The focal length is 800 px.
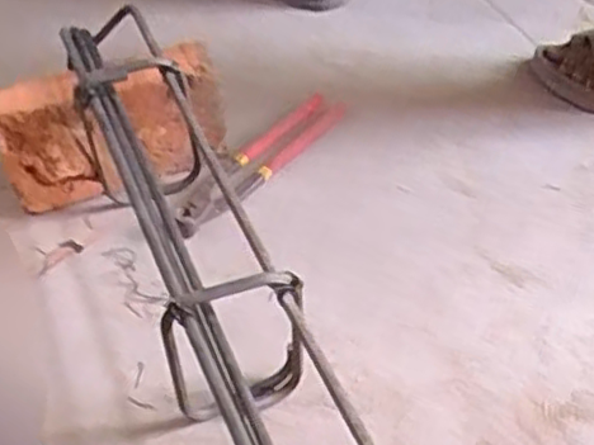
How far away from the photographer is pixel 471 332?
605mm

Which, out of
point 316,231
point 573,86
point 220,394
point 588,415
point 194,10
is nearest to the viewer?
point 220,394

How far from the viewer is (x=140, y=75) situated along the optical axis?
2.237 feet

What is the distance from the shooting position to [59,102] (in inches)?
26.13

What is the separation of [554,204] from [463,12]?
1.116 feet

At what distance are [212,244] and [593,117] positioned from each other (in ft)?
1.322

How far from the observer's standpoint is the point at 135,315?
2.074 feet

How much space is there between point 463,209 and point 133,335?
30.2 cm

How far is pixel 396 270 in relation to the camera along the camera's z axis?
658 mm

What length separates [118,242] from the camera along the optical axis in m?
0.686

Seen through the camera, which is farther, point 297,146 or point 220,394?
point 297,146

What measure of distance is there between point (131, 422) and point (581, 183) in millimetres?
445

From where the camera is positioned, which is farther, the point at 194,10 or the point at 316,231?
the point at 194,10

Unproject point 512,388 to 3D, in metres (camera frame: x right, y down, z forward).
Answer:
(0.155, 0.120, 0.561)

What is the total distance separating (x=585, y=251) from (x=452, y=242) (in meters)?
0.111

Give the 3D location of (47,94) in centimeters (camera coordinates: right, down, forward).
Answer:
(-19.8, -10.0, 66.9)

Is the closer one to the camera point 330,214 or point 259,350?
point 259,350

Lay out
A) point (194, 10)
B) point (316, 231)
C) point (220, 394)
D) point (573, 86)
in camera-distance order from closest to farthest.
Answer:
1. point (220, 394)
2. point (316, 231)
3. point (573, 86)
4. point (194, 10)

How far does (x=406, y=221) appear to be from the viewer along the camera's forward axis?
0.696 meters

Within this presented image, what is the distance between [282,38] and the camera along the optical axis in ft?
3.119

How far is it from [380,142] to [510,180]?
5.19 inches

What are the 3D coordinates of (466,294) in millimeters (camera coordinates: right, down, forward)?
(137, 58, 637)

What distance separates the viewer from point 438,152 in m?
0.758
